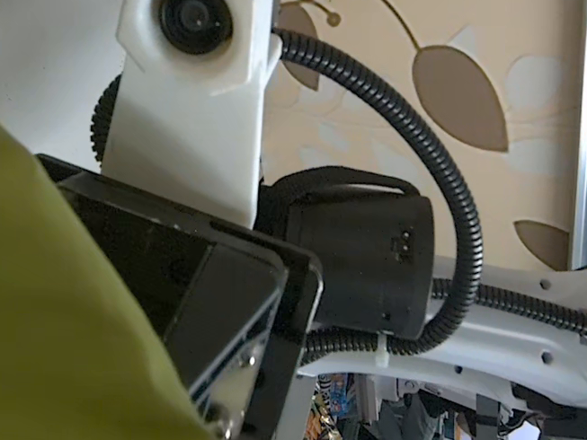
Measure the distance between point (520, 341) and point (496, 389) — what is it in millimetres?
86

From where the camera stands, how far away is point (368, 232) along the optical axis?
261 mm

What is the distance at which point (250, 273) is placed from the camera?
6.33 inches

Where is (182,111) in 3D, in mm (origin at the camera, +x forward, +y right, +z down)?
(169, -33, -30)

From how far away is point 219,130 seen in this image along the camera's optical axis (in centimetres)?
17.2

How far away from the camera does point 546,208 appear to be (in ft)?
2.585

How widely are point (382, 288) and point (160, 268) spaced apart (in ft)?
0.395

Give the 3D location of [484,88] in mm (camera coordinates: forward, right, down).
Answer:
(729, 218, -149)

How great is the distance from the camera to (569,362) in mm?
348

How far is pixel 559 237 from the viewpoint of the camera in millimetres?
803

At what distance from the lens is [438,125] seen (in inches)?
30.22

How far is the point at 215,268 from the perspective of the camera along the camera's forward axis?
6.24 inches

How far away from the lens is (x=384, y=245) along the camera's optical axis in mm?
262

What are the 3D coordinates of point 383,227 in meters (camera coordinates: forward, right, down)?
(0.263, 0.036, 0.001)
